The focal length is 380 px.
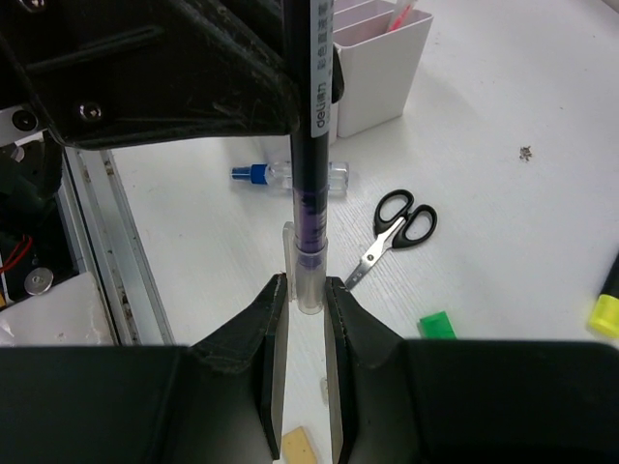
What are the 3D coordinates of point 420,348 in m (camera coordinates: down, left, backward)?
(0.010, -0.010, -0.034)

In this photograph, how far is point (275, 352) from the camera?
8.7cm

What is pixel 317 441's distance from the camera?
1.078 feet

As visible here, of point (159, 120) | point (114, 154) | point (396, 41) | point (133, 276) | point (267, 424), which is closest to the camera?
point (267, 424)

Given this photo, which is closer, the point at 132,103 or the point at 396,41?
the point at 132,103

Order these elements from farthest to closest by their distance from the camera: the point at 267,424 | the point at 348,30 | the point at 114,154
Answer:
1. the point at 114,154
2. the point at 348,30
3. the point at 267,424

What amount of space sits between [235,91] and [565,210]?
0.438 m

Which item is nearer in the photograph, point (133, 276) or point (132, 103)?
point (132, 103)

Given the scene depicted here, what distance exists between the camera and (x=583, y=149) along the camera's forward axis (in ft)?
1.425

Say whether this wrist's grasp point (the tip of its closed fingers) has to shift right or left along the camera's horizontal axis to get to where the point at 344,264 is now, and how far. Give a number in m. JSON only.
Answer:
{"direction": "right", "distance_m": 0.040}

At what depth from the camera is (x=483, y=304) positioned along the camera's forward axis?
36.9 centimetres

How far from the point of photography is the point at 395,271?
0.387 meters

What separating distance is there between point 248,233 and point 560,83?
431 mm

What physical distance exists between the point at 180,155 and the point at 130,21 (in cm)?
39.0

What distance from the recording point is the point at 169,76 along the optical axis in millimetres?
87

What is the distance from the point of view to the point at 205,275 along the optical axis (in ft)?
1.296

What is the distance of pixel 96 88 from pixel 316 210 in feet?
0.229

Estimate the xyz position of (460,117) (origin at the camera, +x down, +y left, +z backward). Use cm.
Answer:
(-13.7, -18.8, -46.0)

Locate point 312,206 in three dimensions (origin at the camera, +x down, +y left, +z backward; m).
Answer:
(-0.007, -0.002, -0.103)

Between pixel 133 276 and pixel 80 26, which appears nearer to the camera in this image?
pixel 80 26

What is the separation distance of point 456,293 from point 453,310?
0.71 inches

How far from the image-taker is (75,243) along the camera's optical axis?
41.2 cm

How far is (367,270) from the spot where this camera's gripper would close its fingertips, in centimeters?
24.5

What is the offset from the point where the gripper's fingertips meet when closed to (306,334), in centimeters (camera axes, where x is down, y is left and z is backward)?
(7.9, 0.0, -21.7)

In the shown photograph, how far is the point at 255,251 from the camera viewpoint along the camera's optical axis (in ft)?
1.321

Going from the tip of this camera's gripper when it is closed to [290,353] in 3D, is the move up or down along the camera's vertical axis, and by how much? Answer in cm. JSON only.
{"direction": "down", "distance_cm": 9.5}

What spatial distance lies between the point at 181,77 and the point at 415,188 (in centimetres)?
37.0
